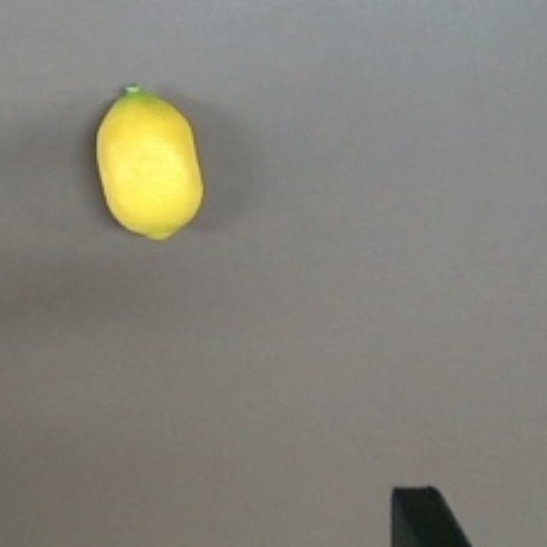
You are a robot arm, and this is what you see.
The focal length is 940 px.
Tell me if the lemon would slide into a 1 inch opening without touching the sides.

Nope

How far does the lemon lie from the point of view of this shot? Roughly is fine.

21 inches

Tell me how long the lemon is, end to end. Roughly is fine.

4 inches

